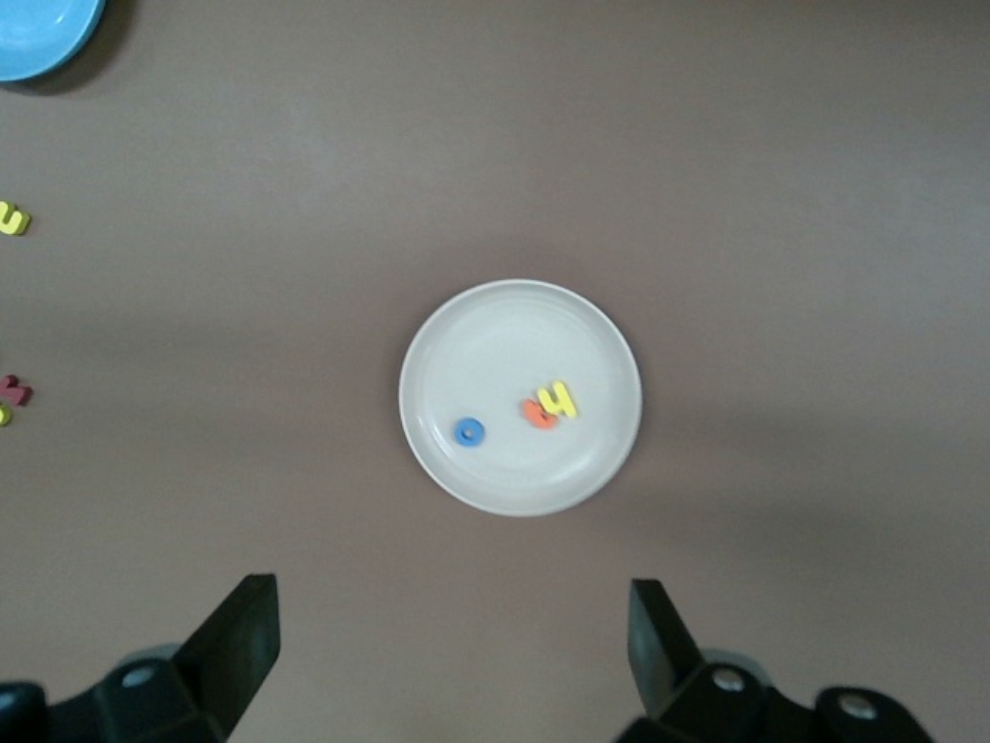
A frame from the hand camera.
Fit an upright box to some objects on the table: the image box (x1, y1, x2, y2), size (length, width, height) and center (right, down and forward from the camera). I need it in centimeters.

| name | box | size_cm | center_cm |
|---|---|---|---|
| white plate | [399, 280, 642, 515] | [19.5, 19.5, 1.9] | [2.0, 2.5, 50.6] |

